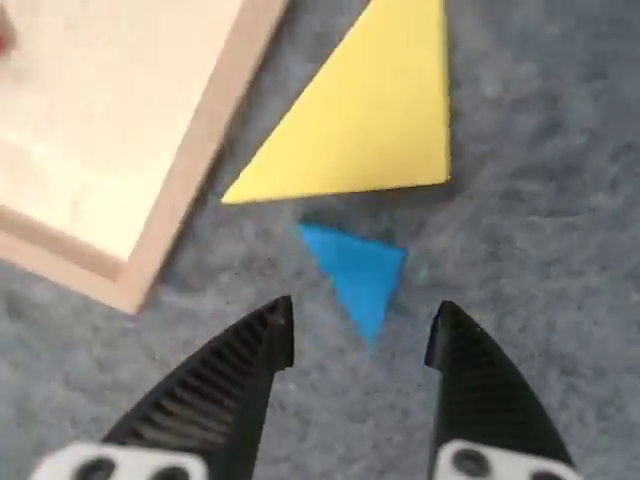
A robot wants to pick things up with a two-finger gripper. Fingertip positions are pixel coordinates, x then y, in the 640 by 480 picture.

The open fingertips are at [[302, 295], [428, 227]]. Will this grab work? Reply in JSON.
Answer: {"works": true}

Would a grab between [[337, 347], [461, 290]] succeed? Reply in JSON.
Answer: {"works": false, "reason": "slips"}

